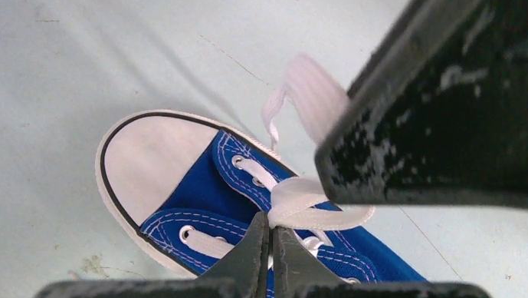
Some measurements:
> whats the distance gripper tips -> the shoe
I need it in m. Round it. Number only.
0.06
